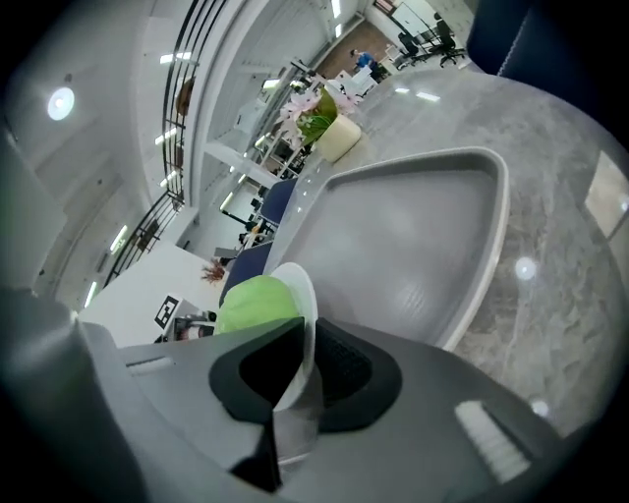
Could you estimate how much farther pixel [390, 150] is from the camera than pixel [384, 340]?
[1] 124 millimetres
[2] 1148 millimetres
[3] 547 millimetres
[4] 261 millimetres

[1] 124 millimetres

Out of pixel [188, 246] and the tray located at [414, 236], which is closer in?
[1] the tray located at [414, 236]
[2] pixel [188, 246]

[1] the tray located at [414, 236]

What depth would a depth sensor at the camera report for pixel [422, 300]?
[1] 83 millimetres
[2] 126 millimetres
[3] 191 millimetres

[1] 83 millimetres

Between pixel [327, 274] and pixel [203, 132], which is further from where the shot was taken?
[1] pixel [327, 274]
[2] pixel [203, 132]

[2] pixel [203, 132]

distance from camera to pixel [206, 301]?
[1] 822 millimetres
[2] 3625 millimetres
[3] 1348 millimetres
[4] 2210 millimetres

[4] 2210 millimetres

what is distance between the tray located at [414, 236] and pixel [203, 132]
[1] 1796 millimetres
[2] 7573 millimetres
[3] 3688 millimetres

[3] 3688 millimetres

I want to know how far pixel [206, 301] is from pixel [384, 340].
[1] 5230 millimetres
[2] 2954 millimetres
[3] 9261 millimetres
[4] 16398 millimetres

[2] 2954 millimetres

